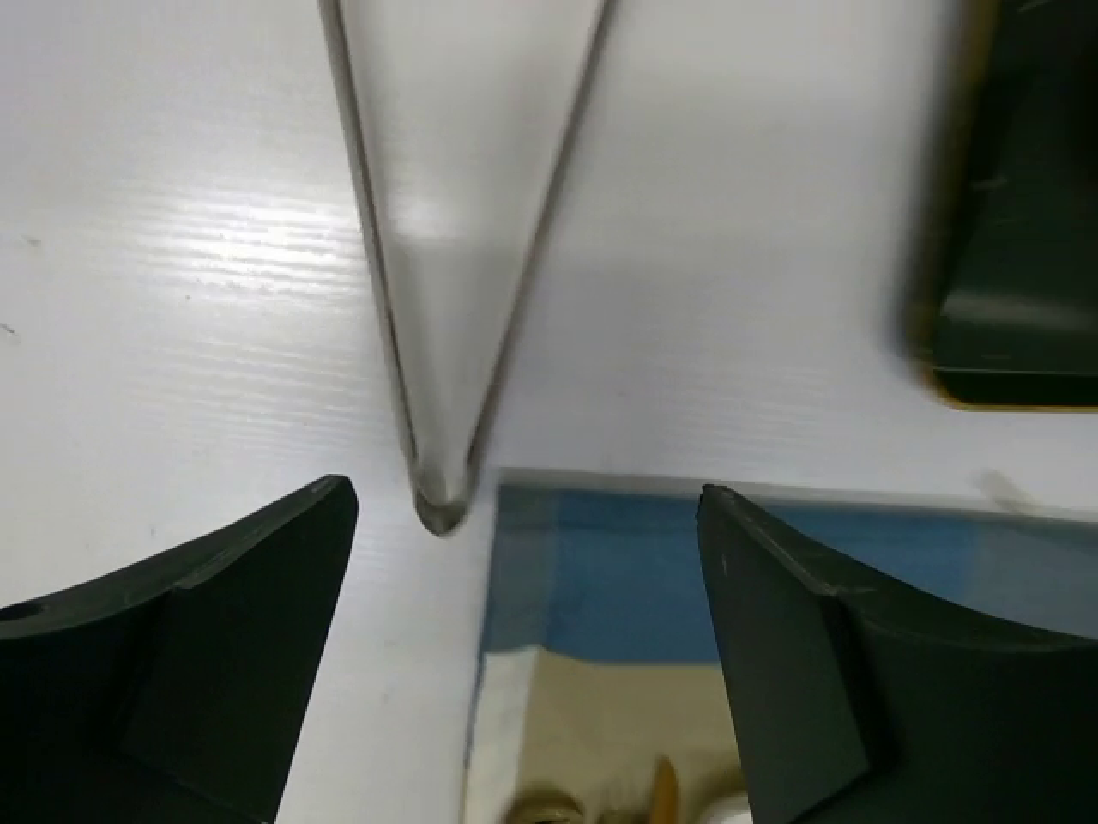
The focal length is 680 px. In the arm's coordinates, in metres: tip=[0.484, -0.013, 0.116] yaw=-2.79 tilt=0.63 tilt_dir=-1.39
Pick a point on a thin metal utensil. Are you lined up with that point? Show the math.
Thin metal utensil: pixel (443, 510)
Spot straight below the gripper: (500, 392)
Error right in the picture ≈ -0.022 m
Error up in the picture ≈ -0.046 m
Picture right, in the arm's axes = (cos(yaw), sin(yaw)) = (cos(-2.79), sin(-2.79)) = (-0.939, -0.344)
Picture up, in the arm's axes = (-sin(yaw), cos(yaw)) = (0.344, -0.939)
Move = error right · picture right + error up · picture up = -0.022 · (-0.939, -0.344) + (-0.046) · (0.344, -0.939) = (0.005, 0.051) m
Goal = tip + move = (0.484, -0.013) + (0.005, 0.051) = (0.489, 0.038) m
Length of the move = √(0.005² + 0.051²) = 0.051 m
Lined up (within 0.02 m)? 0.051 ≥ 0.02, so no
